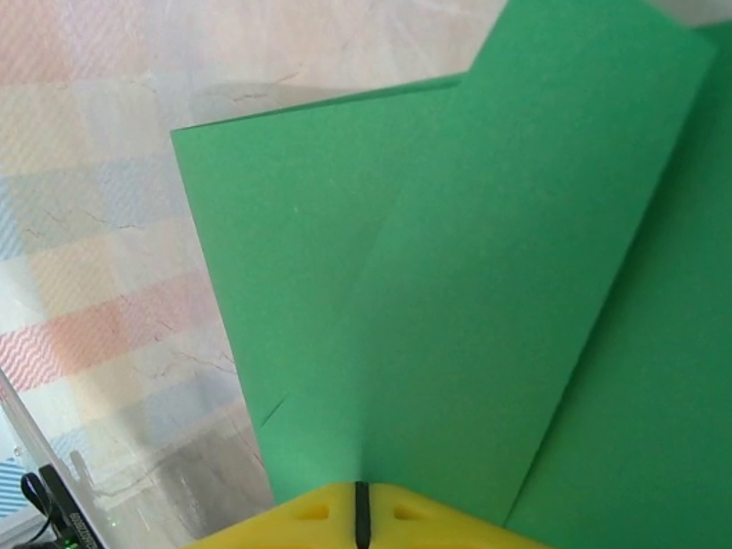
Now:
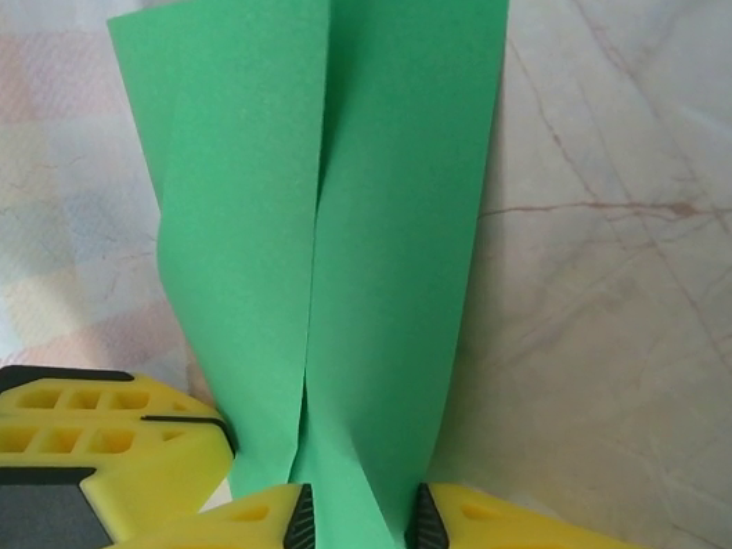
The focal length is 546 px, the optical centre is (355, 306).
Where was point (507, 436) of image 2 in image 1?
out of view
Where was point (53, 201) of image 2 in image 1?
[96, 253]
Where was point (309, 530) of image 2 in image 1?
on the gripper
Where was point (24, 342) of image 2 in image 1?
[52, 357]
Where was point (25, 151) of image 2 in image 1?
[66, 188]
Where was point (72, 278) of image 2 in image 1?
[114, 336]
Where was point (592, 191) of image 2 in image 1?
out of view
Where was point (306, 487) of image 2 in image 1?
on the gripper
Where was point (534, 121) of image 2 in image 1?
out of view
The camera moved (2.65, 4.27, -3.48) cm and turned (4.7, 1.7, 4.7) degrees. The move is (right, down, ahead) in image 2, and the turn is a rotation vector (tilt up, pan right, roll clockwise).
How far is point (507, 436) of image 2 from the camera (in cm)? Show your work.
In image 1: out of view, so can't triangulate
Estimated depth: about 9.0 cm
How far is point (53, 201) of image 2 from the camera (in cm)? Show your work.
In image 1: (96, 253)
Lens distortion: small
Corrected for the turn = (96, 253) rotated by (-4.7, -1.7, -4.7) degrees = (75, 320)
Disparity in y = 320 - 201 = 119 px
Pixels from centre = 320 - 306 = 14 px
Depth = (focal length * move down - pixels from centre * move ahead) / disparity = (546 * 4.27 - 14 * (-3.48)) / 119 = (2331.42 - (-48.72)) / 119 = 2380.14 / 119 = 20.0 cm
